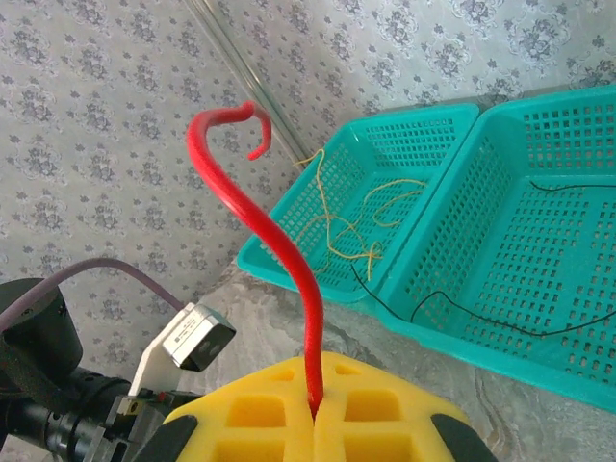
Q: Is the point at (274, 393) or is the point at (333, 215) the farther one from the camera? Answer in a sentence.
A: Looking at the point at (274, 393) and the point at (333, 215), the one further back is the point at (333, 215).
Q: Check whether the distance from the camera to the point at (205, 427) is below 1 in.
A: no
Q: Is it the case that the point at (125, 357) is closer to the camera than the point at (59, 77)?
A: no
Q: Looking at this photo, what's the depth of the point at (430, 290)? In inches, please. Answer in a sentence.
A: The scene depth at the point at (430, 290) is 16.2 in.
